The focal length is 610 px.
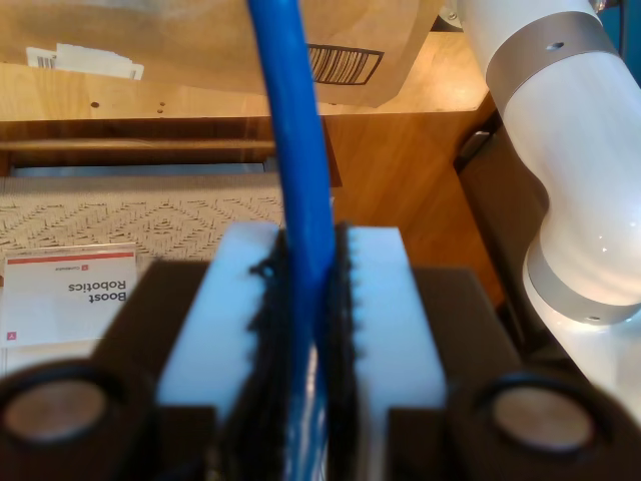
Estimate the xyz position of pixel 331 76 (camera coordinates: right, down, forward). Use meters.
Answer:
(0.002, -0.126, 0.477)

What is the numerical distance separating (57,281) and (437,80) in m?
1.047

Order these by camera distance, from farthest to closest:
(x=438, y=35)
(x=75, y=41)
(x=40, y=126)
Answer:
1. (x=40, y=126)
2. (x=438, y=35)
3. (x=75, y=41)

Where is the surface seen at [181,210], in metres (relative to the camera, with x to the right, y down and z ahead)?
(-0.337, -0.063, 1.409)

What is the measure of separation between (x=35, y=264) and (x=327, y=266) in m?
1.443

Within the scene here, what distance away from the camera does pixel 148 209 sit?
138.3cm

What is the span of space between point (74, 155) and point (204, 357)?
56.36 inches

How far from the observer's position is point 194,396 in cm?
6.6

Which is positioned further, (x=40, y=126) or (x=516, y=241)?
(x=516, y=241)

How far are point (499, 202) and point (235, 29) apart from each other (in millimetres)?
1600

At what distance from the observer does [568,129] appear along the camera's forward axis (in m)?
0.422

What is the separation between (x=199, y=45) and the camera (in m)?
0.421

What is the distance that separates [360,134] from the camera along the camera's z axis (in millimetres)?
1721

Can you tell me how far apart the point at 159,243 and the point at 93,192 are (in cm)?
22.2

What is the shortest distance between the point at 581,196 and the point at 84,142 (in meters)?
1.183

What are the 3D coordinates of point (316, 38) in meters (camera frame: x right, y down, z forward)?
(-0.008, -0.144, 0.443)

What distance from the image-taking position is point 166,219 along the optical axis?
1422 millimetres

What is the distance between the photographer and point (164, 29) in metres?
0.405

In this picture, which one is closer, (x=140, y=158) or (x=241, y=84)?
(x=241, y=84)

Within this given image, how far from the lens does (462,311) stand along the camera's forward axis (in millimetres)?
84

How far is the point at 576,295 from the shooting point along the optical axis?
448 mm

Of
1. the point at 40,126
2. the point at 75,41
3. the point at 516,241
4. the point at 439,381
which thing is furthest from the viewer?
the point at 516,241
